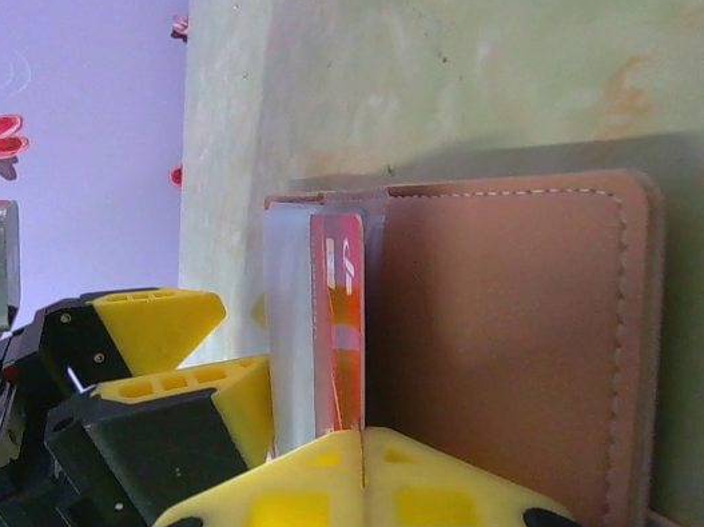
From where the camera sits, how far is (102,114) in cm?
59.5

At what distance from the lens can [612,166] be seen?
0.070m

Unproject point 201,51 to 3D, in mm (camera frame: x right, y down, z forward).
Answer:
(-129, -182, 440)

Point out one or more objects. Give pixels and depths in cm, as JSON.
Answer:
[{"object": "red credit card", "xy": [338, 318], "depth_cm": 11.5}]

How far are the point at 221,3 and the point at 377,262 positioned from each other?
310mm

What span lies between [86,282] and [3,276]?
48.7cm

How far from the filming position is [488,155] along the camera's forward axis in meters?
0.094

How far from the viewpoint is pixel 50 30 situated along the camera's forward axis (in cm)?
56.0

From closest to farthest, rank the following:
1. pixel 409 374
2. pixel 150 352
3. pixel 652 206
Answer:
pixel 652 206 < pixel 409 374 < pixel 150 352

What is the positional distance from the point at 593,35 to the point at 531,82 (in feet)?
0.042

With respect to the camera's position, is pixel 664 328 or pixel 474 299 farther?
pixel 474 299

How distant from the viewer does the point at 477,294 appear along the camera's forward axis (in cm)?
8.9

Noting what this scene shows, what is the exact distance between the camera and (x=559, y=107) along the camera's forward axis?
0.259 feet

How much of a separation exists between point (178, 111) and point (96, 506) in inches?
21.96

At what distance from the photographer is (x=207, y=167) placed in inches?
15.72

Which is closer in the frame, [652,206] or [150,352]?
[652,206]

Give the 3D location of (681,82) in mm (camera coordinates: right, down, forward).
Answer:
(40, -22, 61)

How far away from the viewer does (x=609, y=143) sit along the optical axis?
0.071 metres
